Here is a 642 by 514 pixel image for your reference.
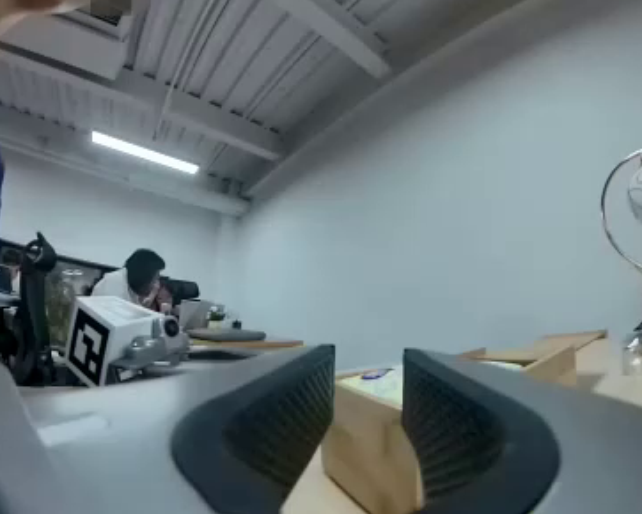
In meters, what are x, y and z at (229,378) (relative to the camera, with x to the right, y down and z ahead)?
(-0.030, 0.039, 0.083)

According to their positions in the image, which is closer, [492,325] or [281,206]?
[492,325]

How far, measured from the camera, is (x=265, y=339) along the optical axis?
4.685 feet

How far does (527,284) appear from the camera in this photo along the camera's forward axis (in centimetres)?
97.5

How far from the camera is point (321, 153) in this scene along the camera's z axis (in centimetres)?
240.9

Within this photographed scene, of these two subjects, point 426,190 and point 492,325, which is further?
point 426,190

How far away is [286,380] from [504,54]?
1.896 meters

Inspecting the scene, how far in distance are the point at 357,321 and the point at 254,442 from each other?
5.803 ft

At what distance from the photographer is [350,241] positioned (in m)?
1.931

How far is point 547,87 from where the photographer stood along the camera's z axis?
0.887m

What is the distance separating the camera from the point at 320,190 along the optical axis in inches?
91.76

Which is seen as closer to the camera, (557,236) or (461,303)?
(557,236)

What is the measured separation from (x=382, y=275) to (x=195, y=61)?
8.155 feet

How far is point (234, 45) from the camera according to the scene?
1.843m

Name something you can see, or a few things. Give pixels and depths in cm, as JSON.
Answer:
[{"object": "box", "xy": [373, 458], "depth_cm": 14.5}]

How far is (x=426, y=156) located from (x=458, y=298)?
874 mm

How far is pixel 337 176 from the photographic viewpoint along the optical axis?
2154mm

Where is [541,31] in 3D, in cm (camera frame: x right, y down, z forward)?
(122.0, -127.7, 86.4)
